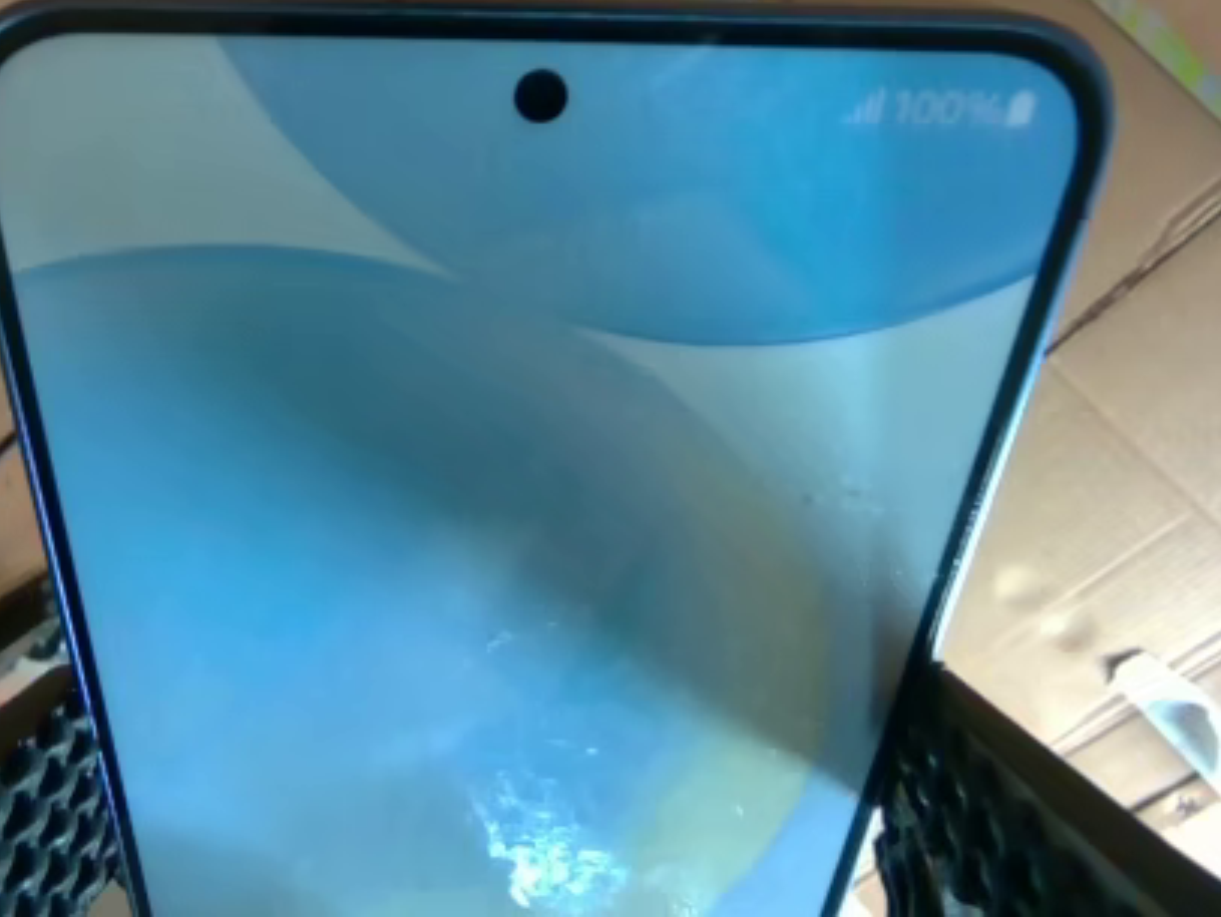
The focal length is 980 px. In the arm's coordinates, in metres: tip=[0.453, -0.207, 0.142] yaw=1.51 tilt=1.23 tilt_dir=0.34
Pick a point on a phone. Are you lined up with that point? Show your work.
Phone: pixel (524, 497)
Going straight down, the gripper lands at: (456, 722)
Offset right in the picture ~ 0.020 m
Offset up in the picture ~ 0.021 m
Picture right, in the arm's axes = (cos(yaw), sin(yaw)) = (cos(1.51), sin(1.51)) = (0.061, 0.998)
Picture up, in the arm's axes = (-sin(yaw), cos(yaw)) = (-0.998, 0.061)
Move = offset right * picture right + offset up * picture up = 0.020 * (0.061, 0.998) + 0.021 * (-0.998, 0.061) = (-0.020, 0.021) m
Target = tip + move = (0.453, -0.207) + (-0.020, 0.021) = (0.433, -0.186) m
Length of the move = sqrt((-0.020)**2 + 0.021**2) = 0.029 m
Lined up (within 0.02 m)? 0.029 >= 0.02, so no
